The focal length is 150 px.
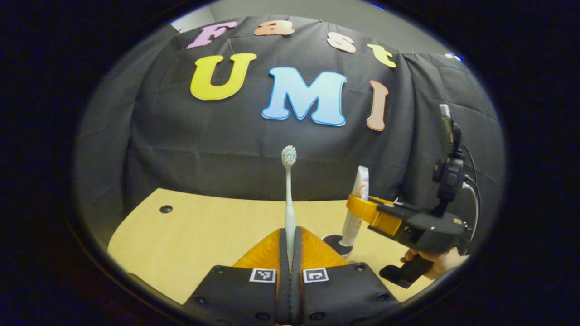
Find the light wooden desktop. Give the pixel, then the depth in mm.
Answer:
(203, 235), 353 mm

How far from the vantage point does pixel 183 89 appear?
0.521 m

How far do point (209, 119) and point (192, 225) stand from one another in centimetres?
55.2

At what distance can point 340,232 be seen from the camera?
0.476 m

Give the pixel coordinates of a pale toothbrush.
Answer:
(288,190)

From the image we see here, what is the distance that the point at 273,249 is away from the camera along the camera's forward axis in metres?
0.094

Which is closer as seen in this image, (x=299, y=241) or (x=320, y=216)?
(x=299, y=241)

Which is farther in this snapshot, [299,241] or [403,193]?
[403,193]

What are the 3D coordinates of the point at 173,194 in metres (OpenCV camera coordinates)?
(-0.555, 0.146, 0.516)

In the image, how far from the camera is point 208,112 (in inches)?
23.44

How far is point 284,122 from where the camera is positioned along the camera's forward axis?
0.670 m

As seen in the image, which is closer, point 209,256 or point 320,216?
point 209,256

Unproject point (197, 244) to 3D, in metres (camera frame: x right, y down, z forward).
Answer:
(-0.275, 0.262, 0.309)

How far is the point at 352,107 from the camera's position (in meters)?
0.671

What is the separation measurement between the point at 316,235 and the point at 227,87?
850 millimetres

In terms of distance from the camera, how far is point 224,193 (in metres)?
0.724

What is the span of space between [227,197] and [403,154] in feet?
3.934

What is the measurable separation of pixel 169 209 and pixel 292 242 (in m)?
0.577

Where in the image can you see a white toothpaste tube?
(351, 228)

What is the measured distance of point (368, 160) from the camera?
0.780m
